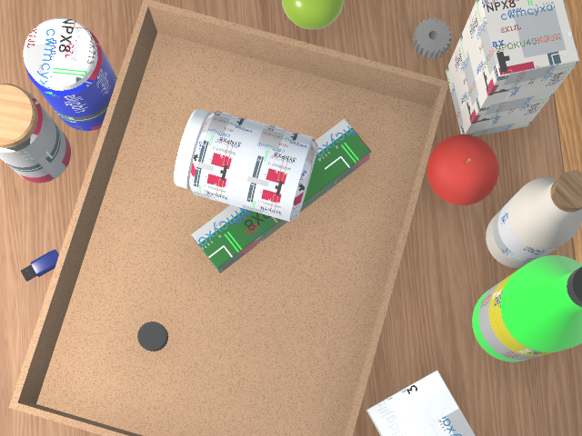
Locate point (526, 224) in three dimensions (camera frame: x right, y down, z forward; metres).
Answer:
(0.199, 0.006, 0.932)

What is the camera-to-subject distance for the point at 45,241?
108.5cm

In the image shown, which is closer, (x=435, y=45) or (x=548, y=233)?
(x=548, y=233)

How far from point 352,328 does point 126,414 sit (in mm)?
230

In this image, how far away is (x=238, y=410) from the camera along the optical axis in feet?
3.450

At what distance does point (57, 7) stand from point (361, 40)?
31.2 centimetres

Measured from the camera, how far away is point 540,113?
1.106m

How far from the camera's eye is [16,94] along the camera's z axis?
0.955 m

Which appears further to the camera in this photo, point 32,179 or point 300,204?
point 32,179

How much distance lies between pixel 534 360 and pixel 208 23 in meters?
0.448

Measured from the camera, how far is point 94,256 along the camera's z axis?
107.9 cm

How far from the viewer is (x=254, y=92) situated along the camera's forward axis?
1108 mm

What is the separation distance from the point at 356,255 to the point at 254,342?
0.131m

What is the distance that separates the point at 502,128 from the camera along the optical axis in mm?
1090

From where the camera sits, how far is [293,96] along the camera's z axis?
43.59 inches

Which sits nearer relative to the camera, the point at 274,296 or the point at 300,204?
the point at 300,204

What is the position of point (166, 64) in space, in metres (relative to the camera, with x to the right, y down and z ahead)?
(-0.125, -0.154, 1.114)
